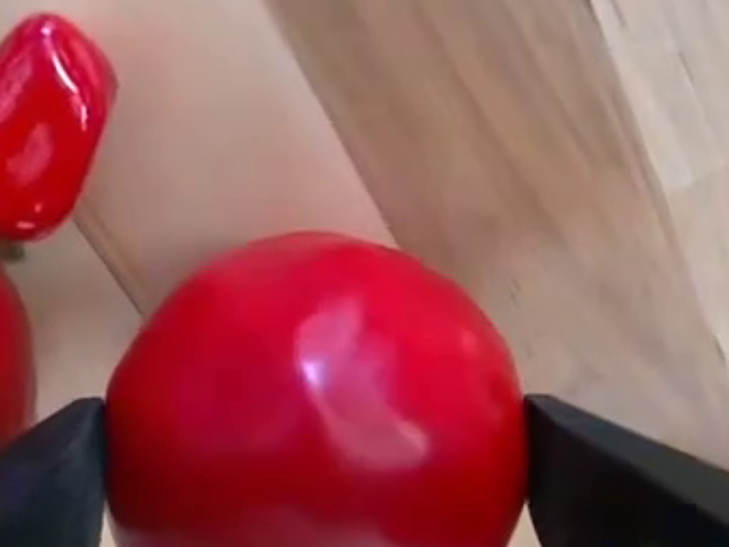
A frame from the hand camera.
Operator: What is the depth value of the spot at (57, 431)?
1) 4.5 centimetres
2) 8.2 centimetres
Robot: 2
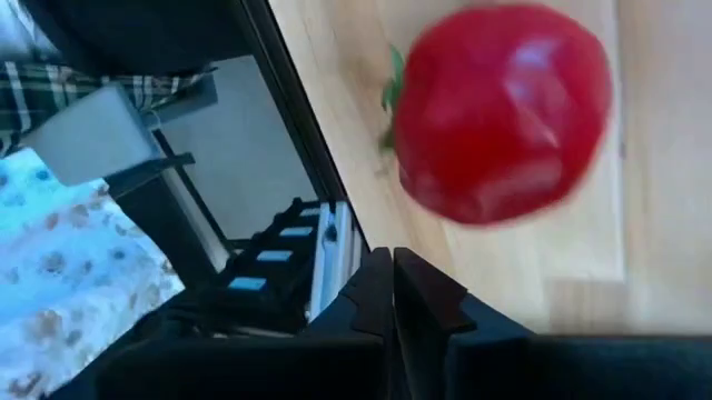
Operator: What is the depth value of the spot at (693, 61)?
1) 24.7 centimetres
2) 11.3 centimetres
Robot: 2
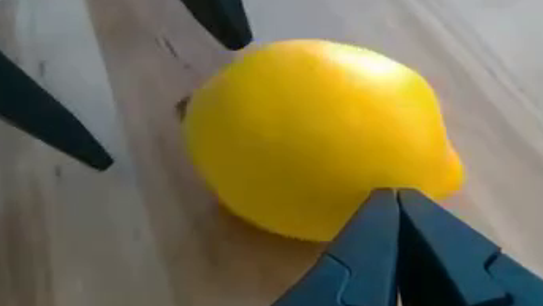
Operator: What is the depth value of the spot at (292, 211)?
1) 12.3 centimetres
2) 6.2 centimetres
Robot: 1
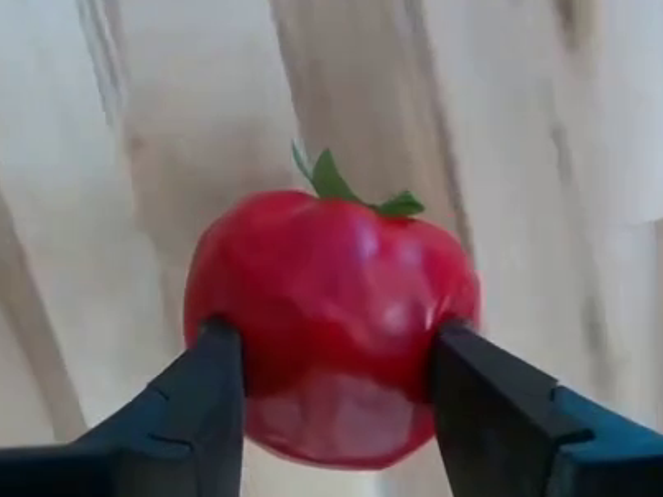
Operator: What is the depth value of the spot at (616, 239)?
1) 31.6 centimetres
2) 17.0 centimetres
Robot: 2
